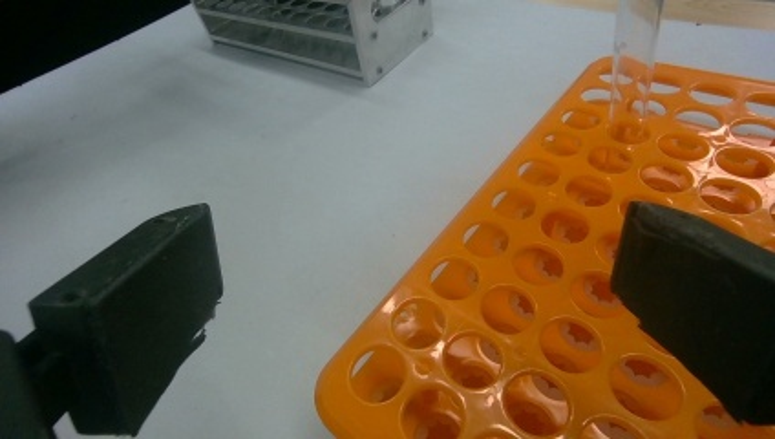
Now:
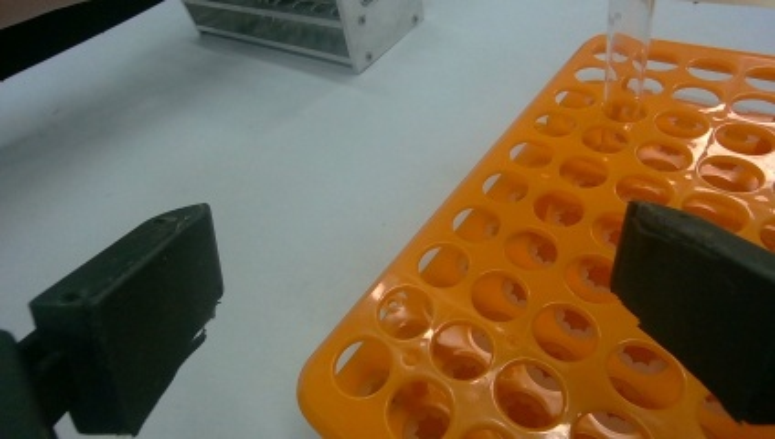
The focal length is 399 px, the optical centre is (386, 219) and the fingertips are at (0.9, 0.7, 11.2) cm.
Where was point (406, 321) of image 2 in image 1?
[416, 331]
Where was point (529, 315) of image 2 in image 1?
[535, 328]
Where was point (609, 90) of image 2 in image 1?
[614, 111]
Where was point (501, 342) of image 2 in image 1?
[509, 354]
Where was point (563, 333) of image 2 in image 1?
[568, 346]
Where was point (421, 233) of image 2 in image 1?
[433, 246]
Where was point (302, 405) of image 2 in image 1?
[320, 409]
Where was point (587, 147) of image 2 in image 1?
[592, 166]
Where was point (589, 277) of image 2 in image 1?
[593, 291]
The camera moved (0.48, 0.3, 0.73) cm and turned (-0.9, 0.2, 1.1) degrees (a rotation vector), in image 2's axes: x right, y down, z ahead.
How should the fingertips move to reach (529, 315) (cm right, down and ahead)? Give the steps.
Match in image 1: (535, 328)
Lens distortion: small
Without the rotation = (535, 328) rotated by (0.9, -0.2, -1.1) degrees = (535, 318)
Shift in x = 535 - 529 = 6 px, too small to triangulate
Depth by eye ~ 12.5 cm
Right of the camera = (x - centre x) * depth / focal length = (529 - 386) * 12.5 / 399 = 4.5 cm
Down from the camera = (y - centre y) * depth / focal length = (315 - 219) * 12.5 / 399 = 3.0 cm
From the fingertips = (right, down, depth) - fingertips = (4.5, 3.0, 12.5) - (0.9, 0.7, 11.2) = (3.6, 2.3, 1.3) cm
Would closing now pinch that exact spot? no
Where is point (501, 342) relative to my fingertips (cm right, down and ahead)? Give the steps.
Match in image 1: (509, 354)
Lens distortion: small
Without the rotation = (509, 354) rotated by (0.9, -0.2, -1.1) degrees = (509, 345)
Shift in x = 509 - 501 = 8 px, too small to triangulate
Depth by eye ~ 12.1 cm
Right of the camera = (x - centre x) * depth / focal length = (501 - 386) * 12.1 / 399 = 3.5 cm
Down from the camera = (y - centre y) * depth / focal length = (342 - 219) * 12.1 / 399 = 3.7 cm
From the fingertips = (right, down, depth) - fingertips = (3.5, 3.7, 12.1) - (0.9, 0.7, 11.2) = (2.6, 3.0, 0.9) cm
Would closing now pinch that exact spot? no
